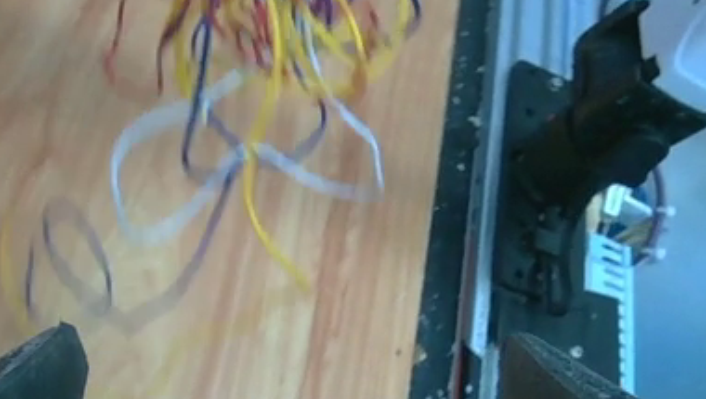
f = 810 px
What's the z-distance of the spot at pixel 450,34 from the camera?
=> 64.6 centimeters
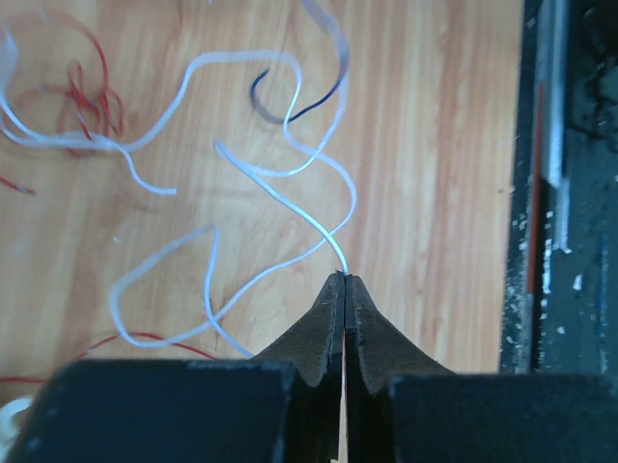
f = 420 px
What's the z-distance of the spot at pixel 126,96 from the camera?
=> 22.8 centimeters
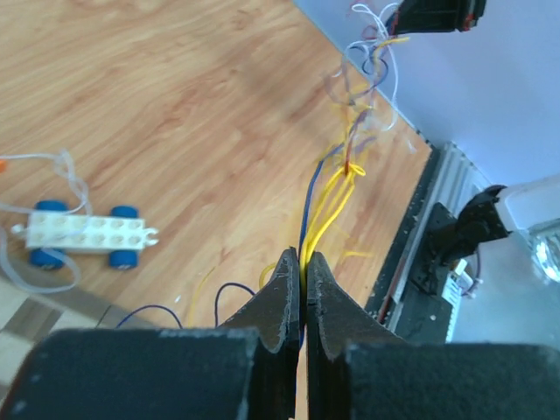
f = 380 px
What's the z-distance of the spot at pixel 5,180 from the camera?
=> 37.6 centimeters
